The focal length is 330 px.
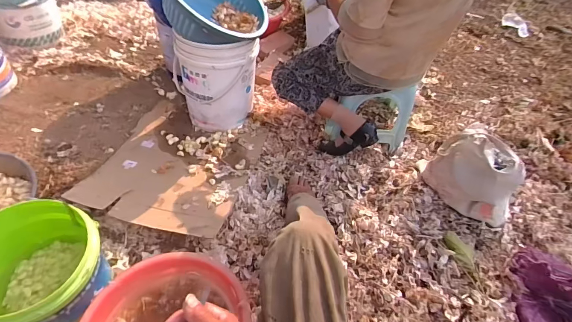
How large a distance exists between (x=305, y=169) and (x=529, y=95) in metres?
1.234

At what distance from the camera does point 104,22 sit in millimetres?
1890

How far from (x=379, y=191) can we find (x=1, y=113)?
4.909 feet

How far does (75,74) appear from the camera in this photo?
1580 millimetres

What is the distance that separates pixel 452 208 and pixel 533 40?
1.855 m

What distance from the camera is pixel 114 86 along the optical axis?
1550 millimetres

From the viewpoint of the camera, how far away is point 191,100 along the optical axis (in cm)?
131.5

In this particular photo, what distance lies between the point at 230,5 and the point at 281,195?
2.504 feet

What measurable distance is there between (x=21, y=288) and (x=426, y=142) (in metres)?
1.372

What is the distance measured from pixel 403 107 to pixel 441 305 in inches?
27.39

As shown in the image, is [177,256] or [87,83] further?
[87,83]

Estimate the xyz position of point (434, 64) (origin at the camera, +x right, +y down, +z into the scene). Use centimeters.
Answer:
(84.2, -54.5, 188.9)

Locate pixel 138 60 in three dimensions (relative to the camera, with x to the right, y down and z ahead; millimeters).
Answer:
(-756, -516, 1712)

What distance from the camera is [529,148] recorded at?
1.174 m

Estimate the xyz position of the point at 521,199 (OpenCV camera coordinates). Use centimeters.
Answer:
(72.2, 11.7, 102.5)

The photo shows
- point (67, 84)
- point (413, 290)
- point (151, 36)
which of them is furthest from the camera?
point (151, 36)

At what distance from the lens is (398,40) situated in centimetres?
98.6

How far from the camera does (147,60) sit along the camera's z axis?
172.2cm

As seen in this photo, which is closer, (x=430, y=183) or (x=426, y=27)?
(x=426, y=27)

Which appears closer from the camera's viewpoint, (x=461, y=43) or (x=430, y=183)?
(x=430, y=183)

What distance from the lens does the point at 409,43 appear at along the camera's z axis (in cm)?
97.4

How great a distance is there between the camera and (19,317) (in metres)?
0.647

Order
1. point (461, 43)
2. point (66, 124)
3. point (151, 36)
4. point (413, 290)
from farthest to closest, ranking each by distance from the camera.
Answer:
point (461, 43)
point (151, 36)
point (66, 124)
point (413, 290)
